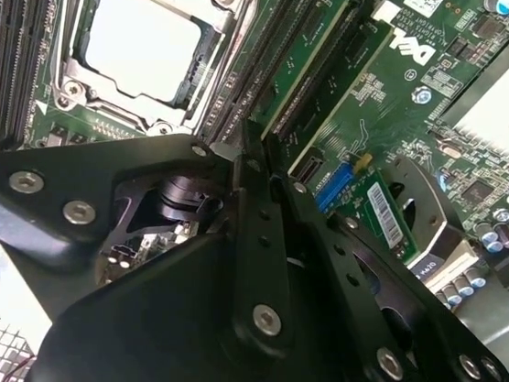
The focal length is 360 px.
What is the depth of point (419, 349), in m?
0.088
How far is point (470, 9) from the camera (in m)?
0.143
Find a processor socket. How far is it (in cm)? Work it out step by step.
Position in the image: (159, 25)
Edges: (61, 18), (237, 50)
Apparent span = √((237 − 61)² + (50 − 18)²) = 179 px
True span ≈ 7.7 cm
Distance = focal length × true span / apparent span = 360 × 7.7 / 179 = 15.5 cm
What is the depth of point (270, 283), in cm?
7.4
